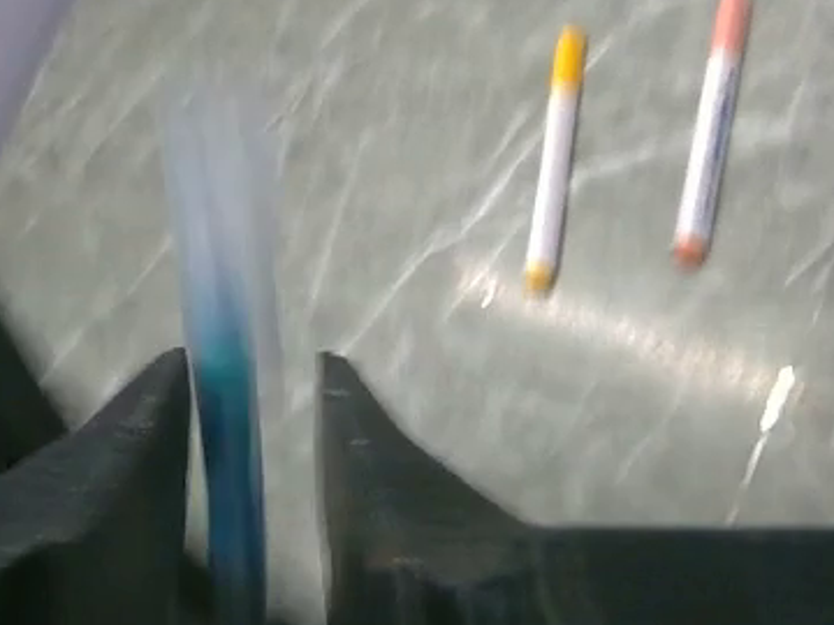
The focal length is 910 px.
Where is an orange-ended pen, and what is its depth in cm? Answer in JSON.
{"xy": [733, 21], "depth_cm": 38.5}
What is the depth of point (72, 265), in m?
0.565
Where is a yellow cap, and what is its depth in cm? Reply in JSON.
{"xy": [568, 72], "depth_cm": 42.0}
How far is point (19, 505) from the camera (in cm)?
8.5
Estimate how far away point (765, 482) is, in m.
0.337
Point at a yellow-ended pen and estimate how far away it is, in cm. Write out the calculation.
Position in the image: (547, 225)
Edges: (538, 293), (572, 29)
Size in the image = √((572 - 538)² + (293 - 29)²) = 266 px
Actual size ≈ 12.7 cm
Depth = focal length · actual size / size in the image = 910 · 12.7 / 266 = 43.4 cm
